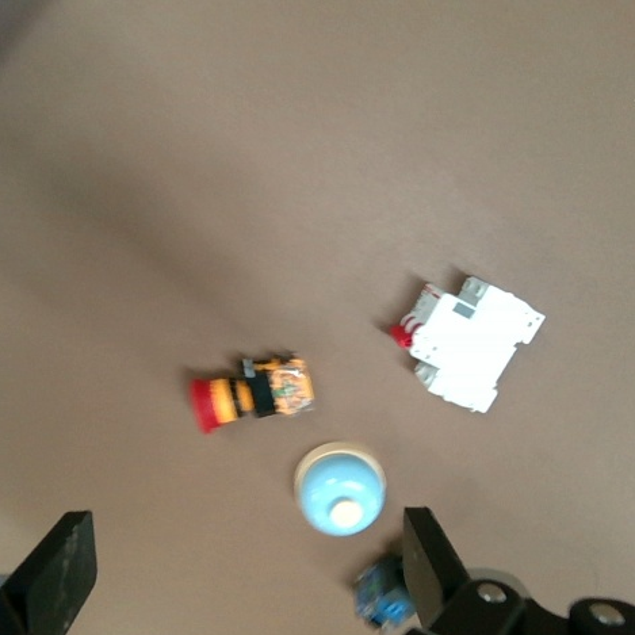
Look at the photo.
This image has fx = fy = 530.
the white circuit breaker forward separation from the jaw tips along the gripper's pointing direction: 167mm
the glossy blue dome forward separation from the jaw tips along the gripper's pointing direction: 184mm
left or right from the jaws to the white circuit breaker: right
